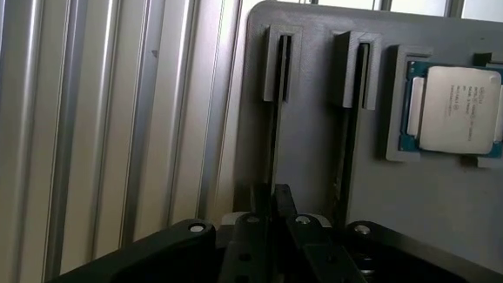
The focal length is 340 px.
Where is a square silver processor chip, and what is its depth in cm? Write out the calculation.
Position in the image: (462, 96)
Edge pixels: (455, 152), (465, 68)
Size in pixels = √((465 - 455)² + (152 - 68)²) = 85 px
True size ≈ 4.1 cm
Distance = focal length · true size / size in pixels = 340 · 4.1 / 85 = 16.4 cm
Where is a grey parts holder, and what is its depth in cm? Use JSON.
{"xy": [326, 139], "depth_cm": 17.6}
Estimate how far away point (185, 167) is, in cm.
18.5
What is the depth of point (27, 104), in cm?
18.1
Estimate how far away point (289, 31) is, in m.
0.16
